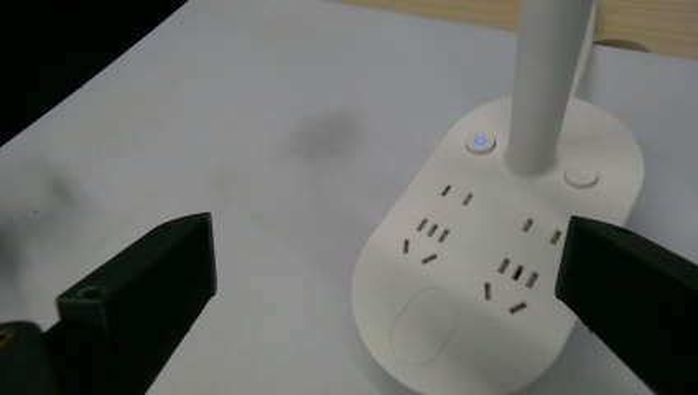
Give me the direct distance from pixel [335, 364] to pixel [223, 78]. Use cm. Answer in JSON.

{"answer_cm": 31.9}

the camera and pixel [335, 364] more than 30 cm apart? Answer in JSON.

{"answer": false}

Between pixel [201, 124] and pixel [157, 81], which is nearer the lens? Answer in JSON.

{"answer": "pixel [201, 124]"}

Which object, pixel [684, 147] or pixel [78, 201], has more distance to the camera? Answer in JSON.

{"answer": "pixel [78, 201]"}

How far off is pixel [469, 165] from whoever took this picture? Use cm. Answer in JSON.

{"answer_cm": 19.6}

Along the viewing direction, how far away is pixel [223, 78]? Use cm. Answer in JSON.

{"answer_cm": 38.5}

